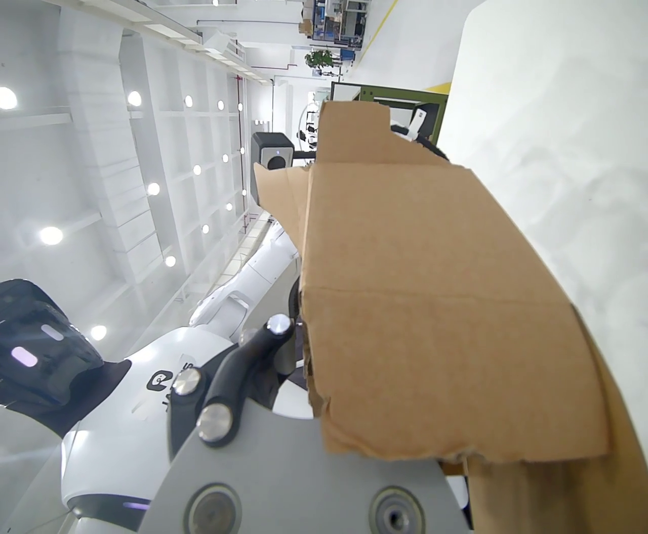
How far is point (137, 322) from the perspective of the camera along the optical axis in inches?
180.88

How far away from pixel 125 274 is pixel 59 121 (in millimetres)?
2688

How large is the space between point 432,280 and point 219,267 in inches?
298.25

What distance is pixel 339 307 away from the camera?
0.208 feet

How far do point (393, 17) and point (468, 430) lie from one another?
412.3cm

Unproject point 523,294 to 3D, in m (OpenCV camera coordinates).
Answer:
(0.059, 0.012, 0.065)

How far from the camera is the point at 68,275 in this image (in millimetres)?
3603

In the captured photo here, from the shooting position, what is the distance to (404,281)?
0.223 ft

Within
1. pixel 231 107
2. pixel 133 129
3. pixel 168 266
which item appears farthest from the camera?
pixel 231 107

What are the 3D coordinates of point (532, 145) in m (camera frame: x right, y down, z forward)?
(0.312, -0.156, 0.324)

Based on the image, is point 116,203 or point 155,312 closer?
point 116,203

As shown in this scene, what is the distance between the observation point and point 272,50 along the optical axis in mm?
6262

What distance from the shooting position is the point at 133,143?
4397mm

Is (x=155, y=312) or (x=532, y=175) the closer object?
(x=532, y=175)

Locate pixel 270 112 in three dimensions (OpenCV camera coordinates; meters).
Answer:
(-1.428, -4.264, 7.164)

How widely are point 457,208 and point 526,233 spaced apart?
348 millimetres

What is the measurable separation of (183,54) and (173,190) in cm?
313.2

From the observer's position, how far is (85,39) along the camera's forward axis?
3267mm

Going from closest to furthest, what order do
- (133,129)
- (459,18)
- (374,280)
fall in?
(374,280) < (459,18) < (133,129)

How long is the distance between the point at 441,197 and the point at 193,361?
40.6 centimetres

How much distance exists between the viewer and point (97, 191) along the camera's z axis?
155.27 inches

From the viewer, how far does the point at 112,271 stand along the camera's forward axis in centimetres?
433.9

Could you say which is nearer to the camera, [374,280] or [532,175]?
[374,280]
